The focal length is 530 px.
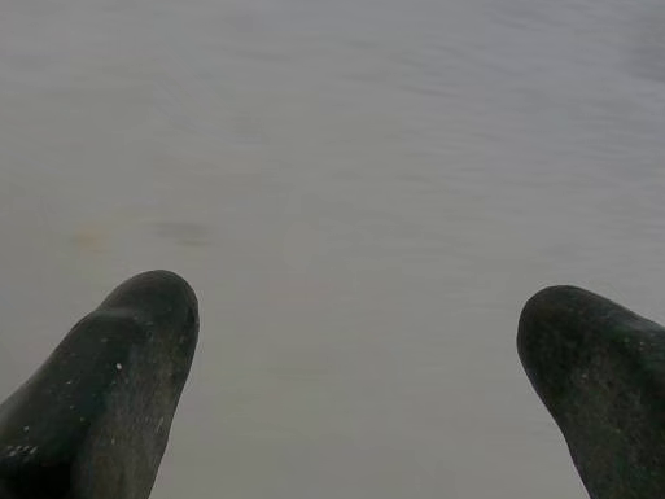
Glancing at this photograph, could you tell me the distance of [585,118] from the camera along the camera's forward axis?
21.8 cm

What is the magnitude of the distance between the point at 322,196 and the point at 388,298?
6.2cm

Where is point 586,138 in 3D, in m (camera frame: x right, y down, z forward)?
(0.105, -0.046, 0.221)

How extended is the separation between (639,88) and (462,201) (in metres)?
0.08

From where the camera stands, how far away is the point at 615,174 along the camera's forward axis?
0.23m

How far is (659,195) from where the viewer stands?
8.93 inches

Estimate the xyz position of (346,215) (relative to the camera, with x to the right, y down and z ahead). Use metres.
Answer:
(0.007, -0.016, 0.256)

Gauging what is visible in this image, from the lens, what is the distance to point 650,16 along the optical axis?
0.20 meters

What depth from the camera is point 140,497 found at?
7.5 centimetres

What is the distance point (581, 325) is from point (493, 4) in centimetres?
16.4

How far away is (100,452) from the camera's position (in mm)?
62

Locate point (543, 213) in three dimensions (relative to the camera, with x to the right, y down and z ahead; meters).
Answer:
(0.094, -0.016, 0.238)

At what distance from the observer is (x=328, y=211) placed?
25.7 centimetres

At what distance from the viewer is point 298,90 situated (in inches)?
9.29

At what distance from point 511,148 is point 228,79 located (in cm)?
12.9

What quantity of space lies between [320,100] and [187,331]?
6.49 inches

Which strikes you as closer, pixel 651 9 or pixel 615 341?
pixel 615 341

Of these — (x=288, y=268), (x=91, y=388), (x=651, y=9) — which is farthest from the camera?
(x=288, y=268)

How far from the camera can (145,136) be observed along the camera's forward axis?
260 millimetres

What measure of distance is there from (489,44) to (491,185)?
0.194 ft

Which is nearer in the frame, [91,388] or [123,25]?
[91,388]

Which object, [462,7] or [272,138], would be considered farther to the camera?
[272,138]

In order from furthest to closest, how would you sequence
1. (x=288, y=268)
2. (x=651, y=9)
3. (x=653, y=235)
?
1. (x=288, y=268)
2. (x=653, y=235)
3. (x=651, y=9)
